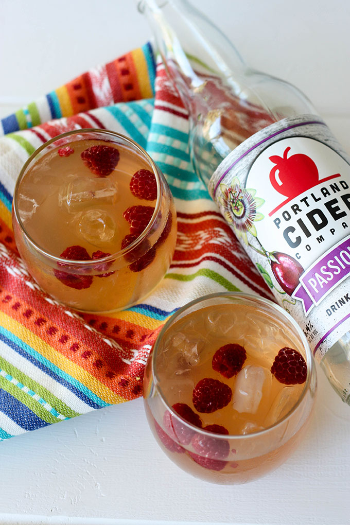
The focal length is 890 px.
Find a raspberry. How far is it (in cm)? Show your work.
Location: (211, 448)
Edge pixels: (209, 469), (212, 424)
Size in the image = sqrt((212 - 209)**2 + (469 - 424)**2) = 45 px
Physical size ~ 2.2 cm
Distance from the camera = focal length * physical size / size in the image = 890 * 2.2 / 45 = 43.5 cm
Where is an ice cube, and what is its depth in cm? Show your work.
Location: (87, 192)
Edge pixels: (58, 197), (117, 188)
Size in the image = sqrt((117 - 58)**2 + (197 - 188)**2) = 60 px
Physical size ~ 3.4 cm
Distance from the camera = focal length * physical size / size in the image = 890 * 3.4 / 60 = 50.4 cm
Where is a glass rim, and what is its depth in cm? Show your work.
Location: (247, 297)
Edge pixels: (157, 337), (308, 386)
Size in the image = sqrt((308 - 157)**2 + (386 - 337)**2) = 159 px
Physical size ~ 8.1 cm
Distance from the camera = focal length * physical size / size in the image = 890 * 8.1 / 159 = 45.3 cm
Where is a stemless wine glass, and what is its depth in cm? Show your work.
Location: (229, 387)
Edge pixels: (219, 483), (240, 294)
Size in the image = sqrt((240 - 219)**2 + (483 - 294)**2) = 190 px
Physical size ~ 9.8 cm
Distance from the camera = focal length * physical size / size in the image = 890 * 9.8 / 190 = 45.9 cm
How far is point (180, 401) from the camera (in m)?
0.457
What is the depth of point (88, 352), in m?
0.502
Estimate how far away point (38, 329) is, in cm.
50.9
